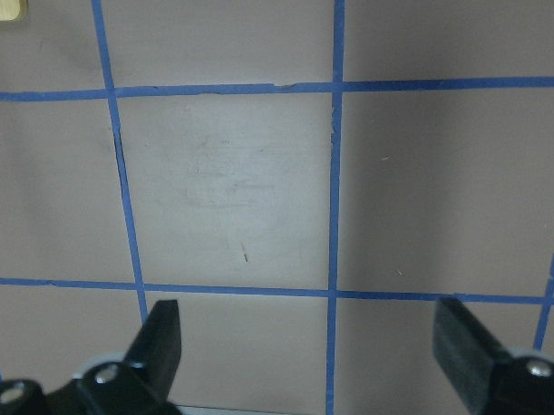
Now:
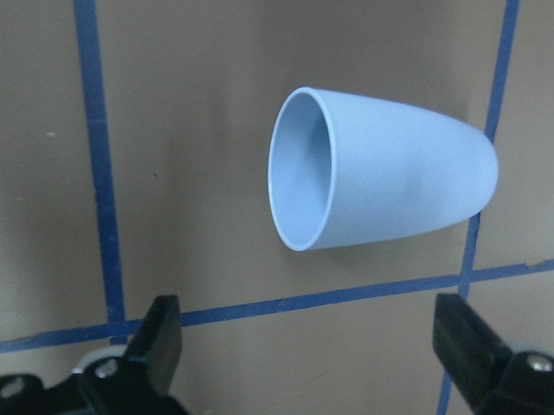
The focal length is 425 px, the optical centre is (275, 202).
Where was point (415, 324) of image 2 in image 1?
[547, 117]
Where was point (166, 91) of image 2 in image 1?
out of view
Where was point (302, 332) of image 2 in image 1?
[454, 109]
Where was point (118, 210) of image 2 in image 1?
[346, 6]
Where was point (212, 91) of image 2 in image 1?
out of view
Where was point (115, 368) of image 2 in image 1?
on the gripper
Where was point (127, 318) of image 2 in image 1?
[342, 80]
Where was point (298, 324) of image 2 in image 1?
[452, 102]
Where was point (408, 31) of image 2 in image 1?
out of view
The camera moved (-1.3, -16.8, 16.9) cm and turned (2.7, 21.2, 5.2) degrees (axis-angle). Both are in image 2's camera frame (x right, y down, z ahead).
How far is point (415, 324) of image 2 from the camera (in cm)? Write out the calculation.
Match in image 1: (547, 117)
Lens distortion: small
With the camera's turn undone = (547, 117) rotated by (-2.7, -21.2, -5.2) degrees = (353, 134)
Shift in y = 134 - 324 = -190 px
Pixels from centre = 134 - 202 = -68 px
Depth = (focal length * move down - pixels from centre * move ahead) / shift = (425 * (-16.8) - (-68) * 16.9) / (-190) = (-7140 - (-1149.2)) / (-190) = -5990.8 / (-190) = 31.5 cm
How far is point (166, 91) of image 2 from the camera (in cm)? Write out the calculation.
Match in image 1: out of view, so can't triangulate
Depth: about 21.9 cm
